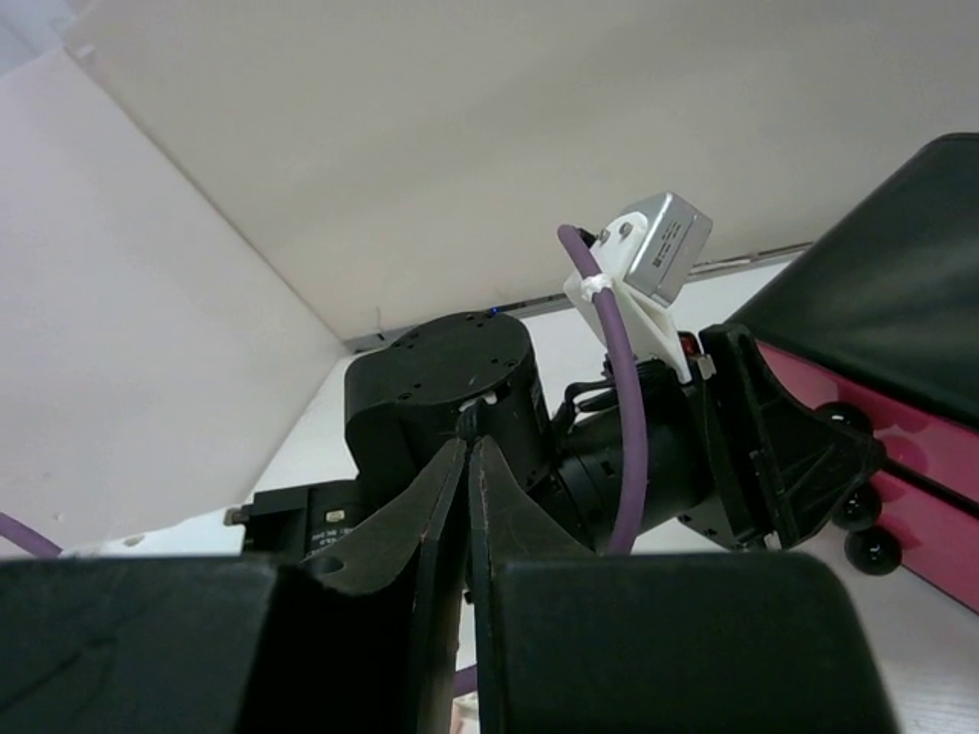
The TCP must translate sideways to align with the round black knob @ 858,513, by 19.4 cm to the right.
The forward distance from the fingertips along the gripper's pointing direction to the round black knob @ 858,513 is 6.0 cm.
